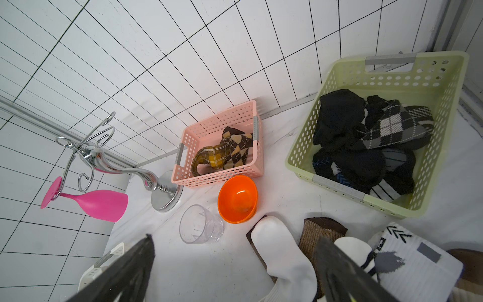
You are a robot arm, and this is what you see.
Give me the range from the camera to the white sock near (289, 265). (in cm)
29.8
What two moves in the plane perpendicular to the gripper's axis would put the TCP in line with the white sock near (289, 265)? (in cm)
9.5 to the right / 21.5 down
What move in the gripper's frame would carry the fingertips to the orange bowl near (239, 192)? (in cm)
0.9 to the right / 21.0 down / 30.0 forward
